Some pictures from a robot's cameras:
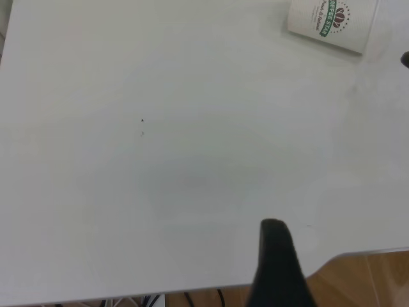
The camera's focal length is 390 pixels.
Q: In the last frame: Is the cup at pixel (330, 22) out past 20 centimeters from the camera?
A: Yep.
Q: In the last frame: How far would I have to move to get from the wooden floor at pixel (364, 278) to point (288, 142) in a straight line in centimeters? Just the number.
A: 103.0
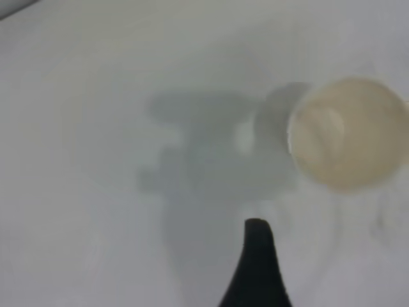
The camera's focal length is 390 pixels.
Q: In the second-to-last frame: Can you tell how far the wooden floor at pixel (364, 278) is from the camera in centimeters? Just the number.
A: 136.6
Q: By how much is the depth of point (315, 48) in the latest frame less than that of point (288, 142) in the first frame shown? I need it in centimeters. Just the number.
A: 13.4
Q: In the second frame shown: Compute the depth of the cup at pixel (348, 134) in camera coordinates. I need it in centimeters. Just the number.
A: 41.1
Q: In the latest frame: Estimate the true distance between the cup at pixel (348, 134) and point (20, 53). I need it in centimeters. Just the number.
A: 35.7
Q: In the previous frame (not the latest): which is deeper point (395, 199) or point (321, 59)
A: point (321, 59)
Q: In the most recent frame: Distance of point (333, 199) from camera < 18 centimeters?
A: Nope.
